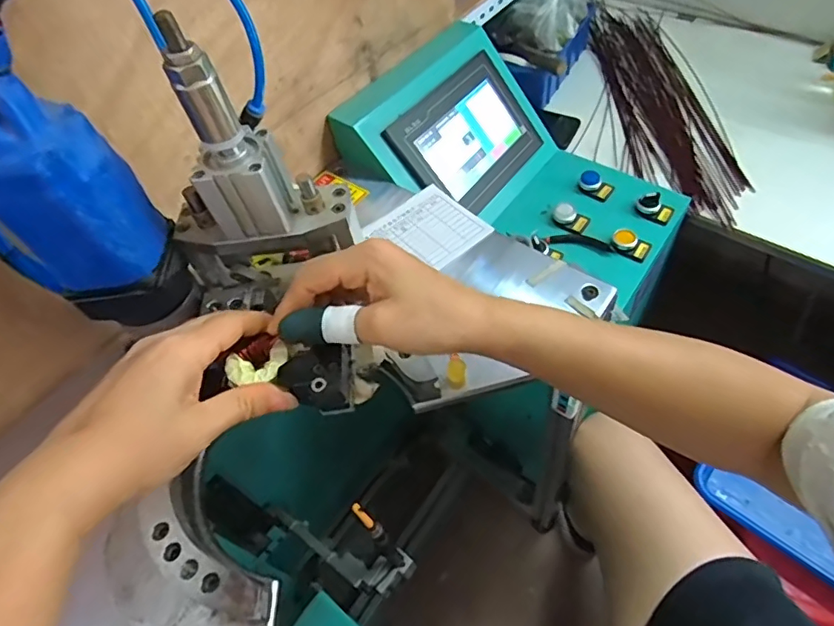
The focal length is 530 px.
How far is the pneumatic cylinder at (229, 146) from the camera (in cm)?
31.8
